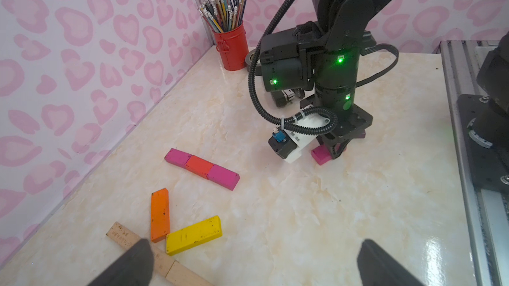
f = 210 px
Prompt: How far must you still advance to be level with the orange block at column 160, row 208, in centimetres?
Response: 22.8 centimetres.

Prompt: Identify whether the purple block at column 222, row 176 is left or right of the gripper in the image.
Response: I'm going with left.

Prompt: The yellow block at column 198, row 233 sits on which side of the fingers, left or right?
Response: Left, no doubt.

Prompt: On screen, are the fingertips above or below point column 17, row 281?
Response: In the shot, the fingertips are above point column 17, row 281.

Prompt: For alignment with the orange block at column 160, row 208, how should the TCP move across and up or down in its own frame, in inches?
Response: Move 6.8 inches left and 8.4 inches down.

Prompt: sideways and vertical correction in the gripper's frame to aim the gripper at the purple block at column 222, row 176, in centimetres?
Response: The gripper should go 6.4 centimetres left and 17.7 centimetres down.

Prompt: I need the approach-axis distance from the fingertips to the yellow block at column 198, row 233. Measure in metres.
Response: I'd say 0.177 metres.

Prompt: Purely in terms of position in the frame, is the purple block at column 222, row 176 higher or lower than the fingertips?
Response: In the frame, the purple block at column 222, row 176 appears higher than the fingertips.

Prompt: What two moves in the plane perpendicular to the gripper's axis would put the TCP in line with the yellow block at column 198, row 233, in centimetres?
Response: Go 9.2 centimetres left and 21.4 centimetres down.

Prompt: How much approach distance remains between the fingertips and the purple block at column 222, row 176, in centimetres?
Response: Still 26.8 centimetres.

